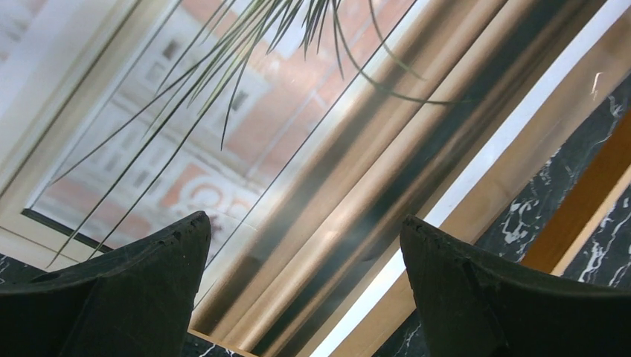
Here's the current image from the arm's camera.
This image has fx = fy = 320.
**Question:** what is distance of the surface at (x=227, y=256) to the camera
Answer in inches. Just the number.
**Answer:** 8.3

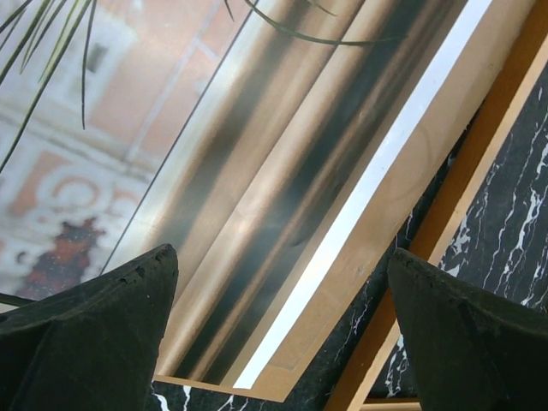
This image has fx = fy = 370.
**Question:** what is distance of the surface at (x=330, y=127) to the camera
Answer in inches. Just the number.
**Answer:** 8.6

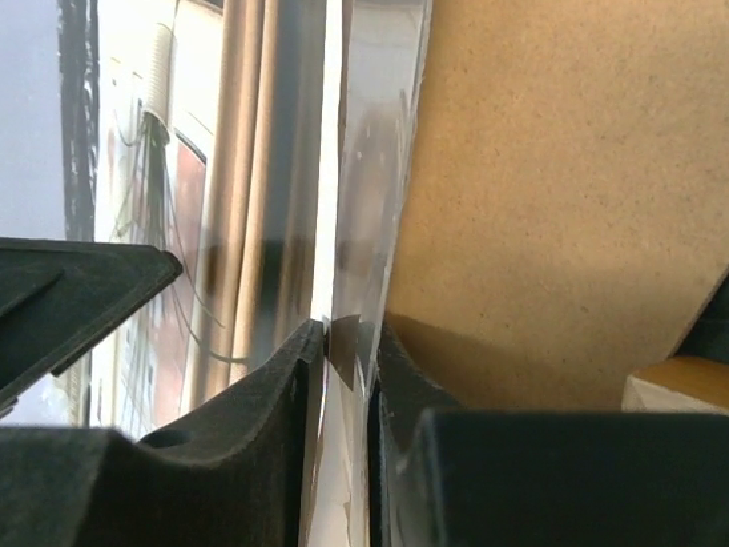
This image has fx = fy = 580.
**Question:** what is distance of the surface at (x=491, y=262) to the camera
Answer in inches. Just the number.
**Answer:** 4.8

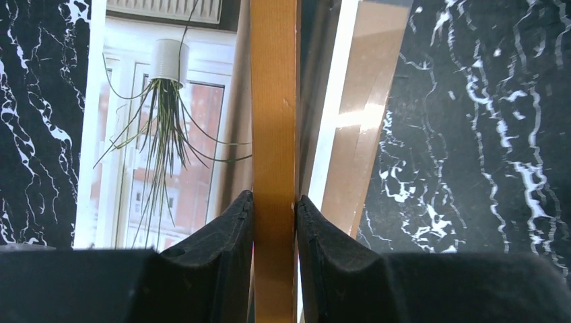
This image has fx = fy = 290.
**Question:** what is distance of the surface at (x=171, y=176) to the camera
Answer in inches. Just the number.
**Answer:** 13.6

